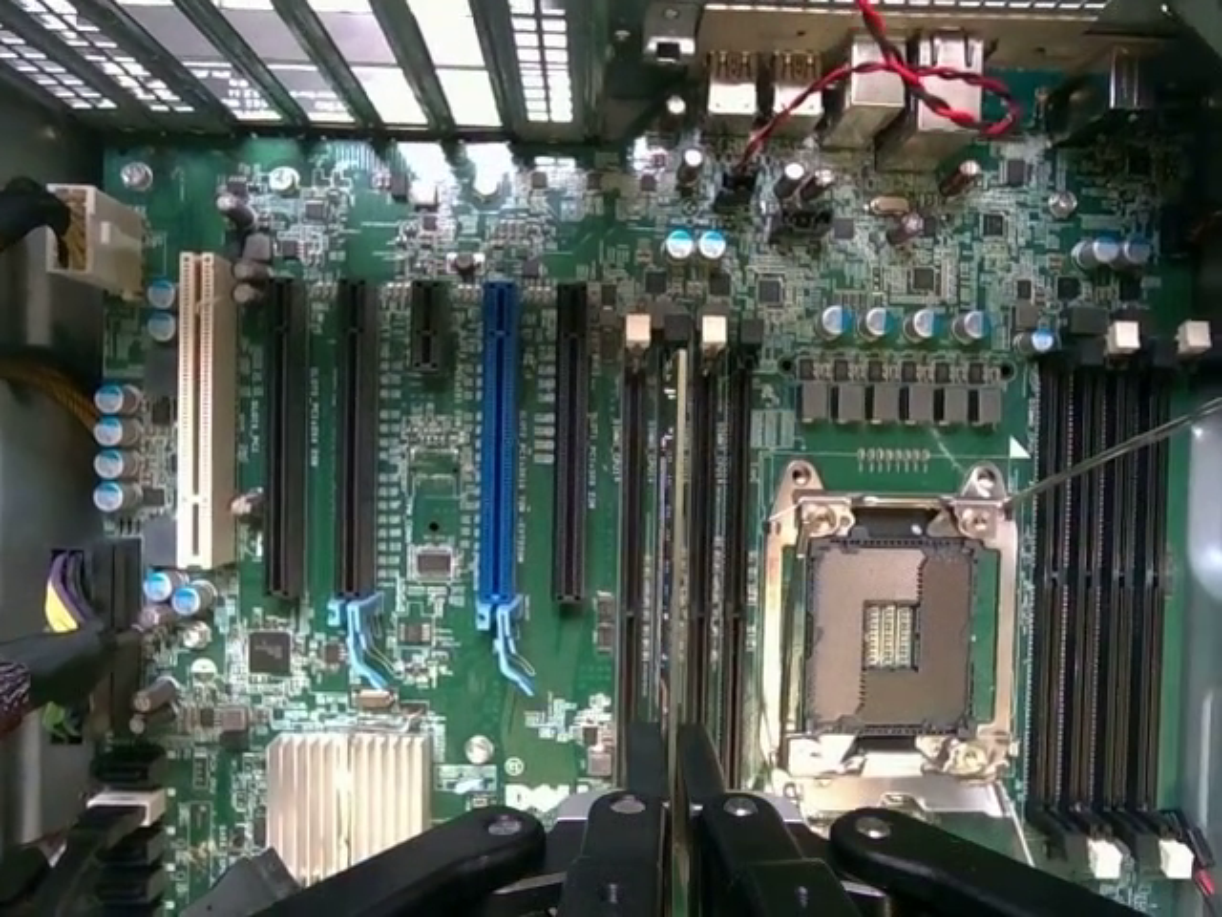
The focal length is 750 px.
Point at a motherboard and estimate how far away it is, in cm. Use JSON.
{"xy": [506, 453], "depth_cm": 21.1}
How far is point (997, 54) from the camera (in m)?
0.20
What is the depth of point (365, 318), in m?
0.21
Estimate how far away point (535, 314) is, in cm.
22.0
